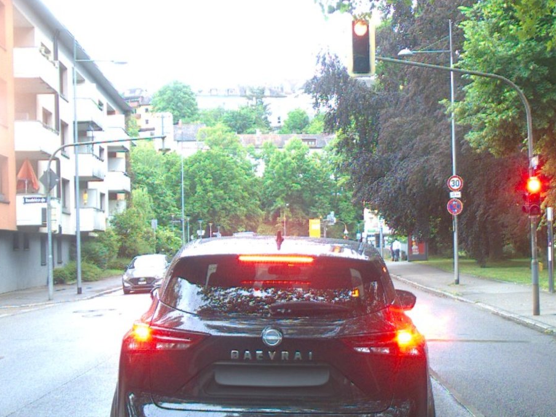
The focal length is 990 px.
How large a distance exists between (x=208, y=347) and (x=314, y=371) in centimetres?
56

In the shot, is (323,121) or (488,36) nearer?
(488,36)

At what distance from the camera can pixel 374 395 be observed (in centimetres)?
507

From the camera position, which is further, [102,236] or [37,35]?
[102,236]

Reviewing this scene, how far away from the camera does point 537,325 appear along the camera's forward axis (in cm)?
2067

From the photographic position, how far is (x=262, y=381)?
5.10 m

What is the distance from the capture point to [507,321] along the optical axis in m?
21.7

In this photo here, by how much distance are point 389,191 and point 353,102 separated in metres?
11.3

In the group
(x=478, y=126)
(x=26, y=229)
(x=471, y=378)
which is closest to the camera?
(x=471, y=378)

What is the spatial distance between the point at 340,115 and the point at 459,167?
17059 millimetres

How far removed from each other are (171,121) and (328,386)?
3121cm

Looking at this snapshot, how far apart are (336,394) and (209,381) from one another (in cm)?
66

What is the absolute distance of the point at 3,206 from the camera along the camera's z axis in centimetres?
3727

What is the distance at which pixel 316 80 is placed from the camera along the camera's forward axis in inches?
2523

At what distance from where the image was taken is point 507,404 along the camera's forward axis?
32.7ft

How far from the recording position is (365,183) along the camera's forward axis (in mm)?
63589

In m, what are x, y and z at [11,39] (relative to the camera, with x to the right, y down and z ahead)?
(-10.31, -6.23, 39.21)

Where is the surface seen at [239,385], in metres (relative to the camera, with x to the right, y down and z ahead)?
(-0.20, 0.87, 5.10)

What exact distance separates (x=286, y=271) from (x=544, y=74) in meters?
28.9

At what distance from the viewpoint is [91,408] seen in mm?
9881

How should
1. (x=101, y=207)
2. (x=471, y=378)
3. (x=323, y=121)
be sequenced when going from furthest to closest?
(x=323, y=121) → (x=101, y=207) → (x=471, y=378)

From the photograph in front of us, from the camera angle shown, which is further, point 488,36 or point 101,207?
point 101,207

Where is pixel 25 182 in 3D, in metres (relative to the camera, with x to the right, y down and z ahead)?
(-10.03, -0.98, 40.03)
